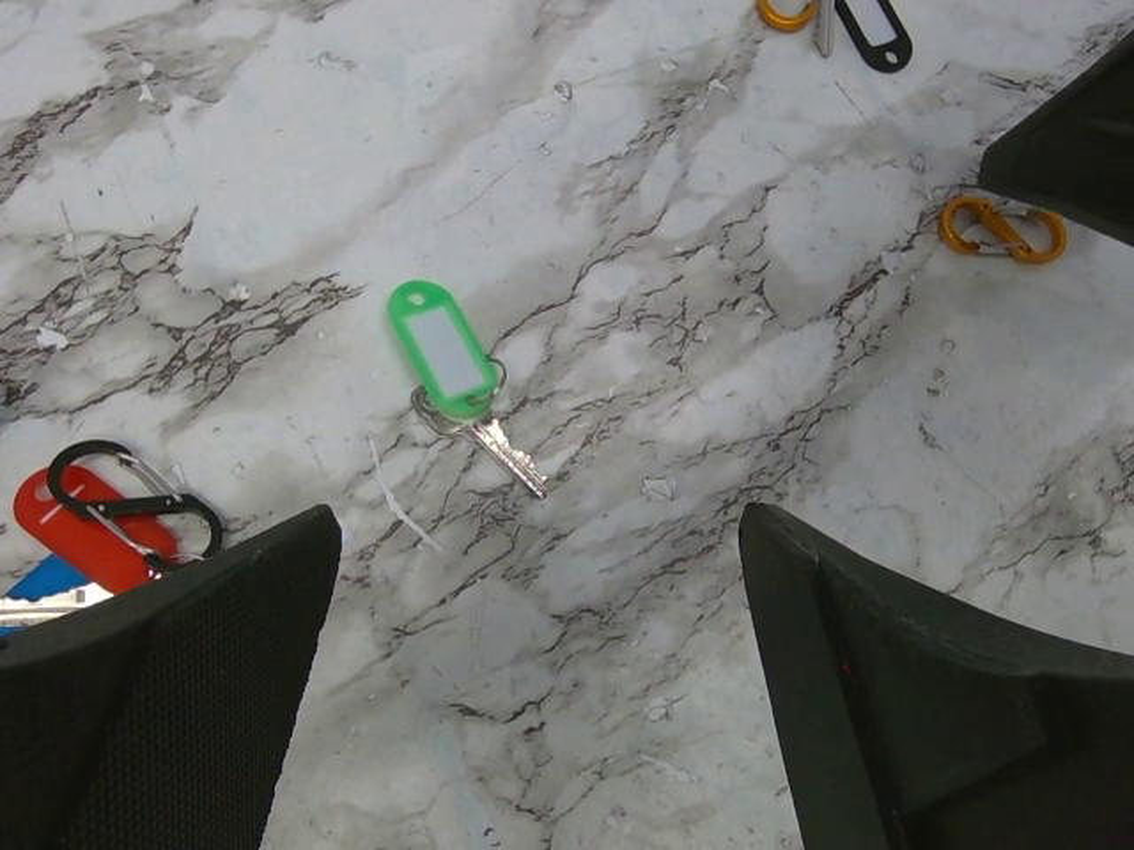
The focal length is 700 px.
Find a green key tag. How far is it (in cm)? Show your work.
Location: (450, 362)
Endpoints: (411, 282), (477, 415)
Apparent size = √((477 - 411)² + (415 - 282)²) = 148 px
True size ≈ 4.9 cm
Depth = focal length × true size / apparent size = 700 × 4.9 / 148 = 23.2 cm
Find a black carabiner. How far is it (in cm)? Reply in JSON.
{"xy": [167, 503], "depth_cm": 19.9}
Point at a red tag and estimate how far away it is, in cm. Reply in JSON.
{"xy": [80, 540], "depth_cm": 19.1}
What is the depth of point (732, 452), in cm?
23.2
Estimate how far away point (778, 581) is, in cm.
12.4
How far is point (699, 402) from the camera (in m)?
0.23
